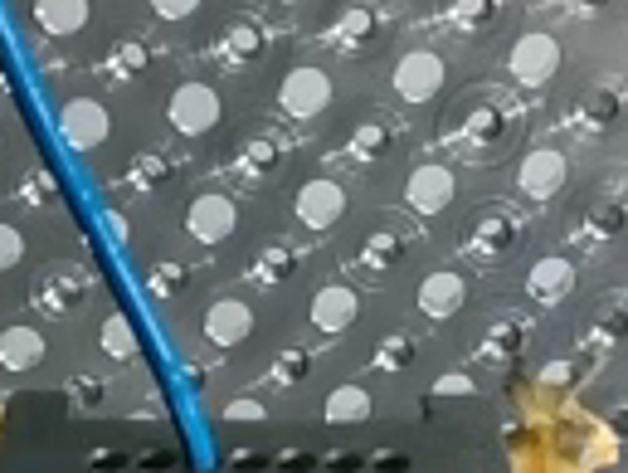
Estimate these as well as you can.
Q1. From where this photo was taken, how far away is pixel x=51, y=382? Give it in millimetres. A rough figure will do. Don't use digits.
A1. three hundred four millimetres

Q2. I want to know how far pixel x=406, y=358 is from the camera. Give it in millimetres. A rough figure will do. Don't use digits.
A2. three hundred three millimetres

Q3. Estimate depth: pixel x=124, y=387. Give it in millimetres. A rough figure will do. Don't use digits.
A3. three hundred four millimetres

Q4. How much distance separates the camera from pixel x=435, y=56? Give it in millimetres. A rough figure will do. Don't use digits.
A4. two hundred eighty-nine millimetres

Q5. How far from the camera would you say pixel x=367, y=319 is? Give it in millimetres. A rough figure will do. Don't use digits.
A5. three hundred one millimetres

